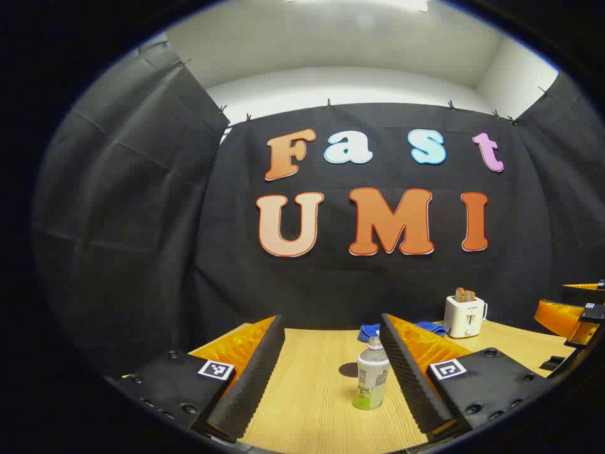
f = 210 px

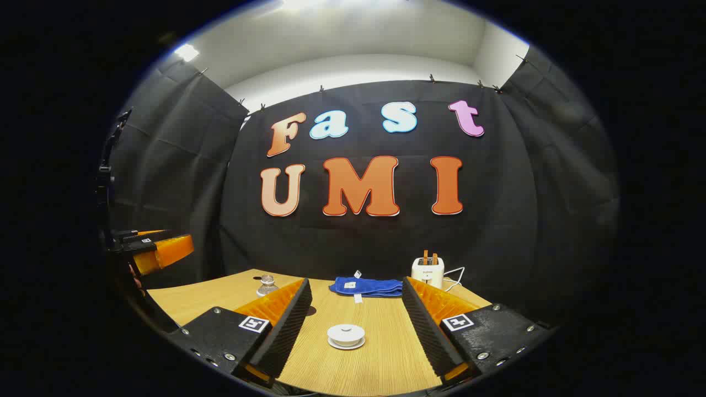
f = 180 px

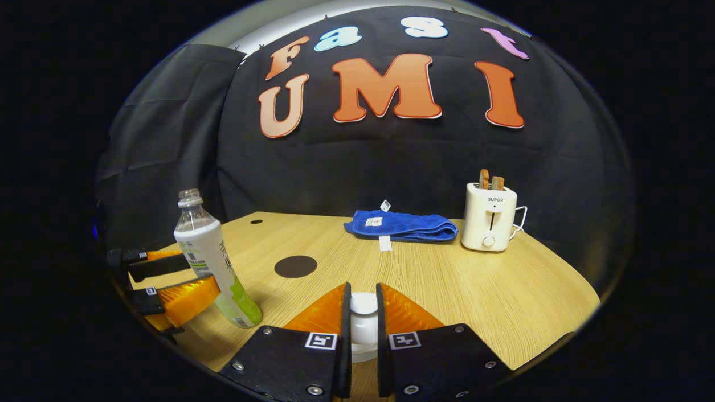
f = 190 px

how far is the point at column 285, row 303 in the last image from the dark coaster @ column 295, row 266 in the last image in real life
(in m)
0.113 m

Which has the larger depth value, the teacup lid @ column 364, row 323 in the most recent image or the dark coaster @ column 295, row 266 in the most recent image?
The dark coaster

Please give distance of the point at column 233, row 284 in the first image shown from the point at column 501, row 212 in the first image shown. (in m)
1.384 m

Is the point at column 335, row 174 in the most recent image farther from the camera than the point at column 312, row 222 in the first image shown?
No

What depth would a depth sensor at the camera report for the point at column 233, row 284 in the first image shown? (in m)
0.869 m

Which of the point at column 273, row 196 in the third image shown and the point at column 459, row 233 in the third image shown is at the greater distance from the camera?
The point at column 273, row 196 in the third image shown

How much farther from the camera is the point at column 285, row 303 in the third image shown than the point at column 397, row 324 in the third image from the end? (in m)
0.100 m

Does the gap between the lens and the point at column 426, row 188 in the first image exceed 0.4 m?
Yes

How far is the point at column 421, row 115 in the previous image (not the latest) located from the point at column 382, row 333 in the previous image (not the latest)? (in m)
1.066 m

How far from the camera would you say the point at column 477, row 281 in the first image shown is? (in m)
0.629 m

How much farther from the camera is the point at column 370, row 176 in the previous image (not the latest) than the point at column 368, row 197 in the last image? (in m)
0.185 m

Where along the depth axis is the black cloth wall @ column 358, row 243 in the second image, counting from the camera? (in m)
0.773 m

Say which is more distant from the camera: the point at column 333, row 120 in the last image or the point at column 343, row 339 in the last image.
The point at column 333, row 120 in the last image

